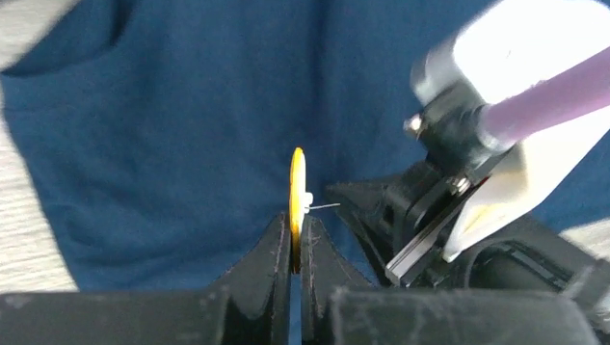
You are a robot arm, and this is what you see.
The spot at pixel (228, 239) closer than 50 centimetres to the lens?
Yes.

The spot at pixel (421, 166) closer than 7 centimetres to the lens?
No.

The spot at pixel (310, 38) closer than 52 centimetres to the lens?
Yes.

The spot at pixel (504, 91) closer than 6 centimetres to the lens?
No.

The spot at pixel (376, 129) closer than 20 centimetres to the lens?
No.

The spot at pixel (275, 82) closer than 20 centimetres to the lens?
No.

